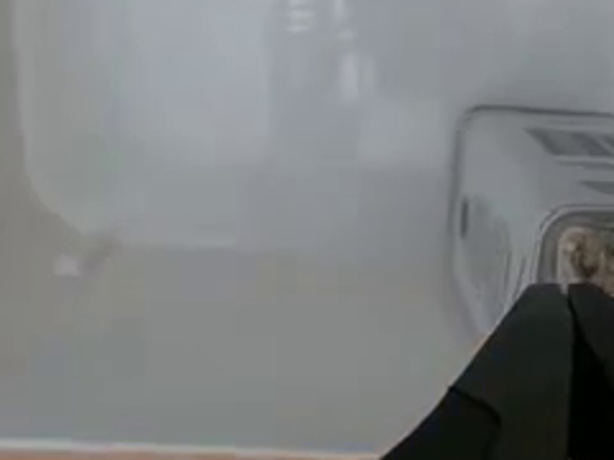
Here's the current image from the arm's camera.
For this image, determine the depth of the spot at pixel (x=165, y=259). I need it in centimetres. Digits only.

21.9

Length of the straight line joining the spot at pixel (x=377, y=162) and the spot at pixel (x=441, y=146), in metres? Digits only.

0.017

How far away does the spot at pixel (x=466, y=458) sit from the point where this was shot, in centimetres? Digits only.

6.2

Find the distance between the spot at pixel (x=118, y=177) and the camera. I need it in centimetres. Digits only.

22.1

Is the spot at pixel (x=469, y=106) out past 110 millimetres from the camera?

yes

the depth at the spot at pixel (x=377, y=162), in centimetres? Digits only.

21.2

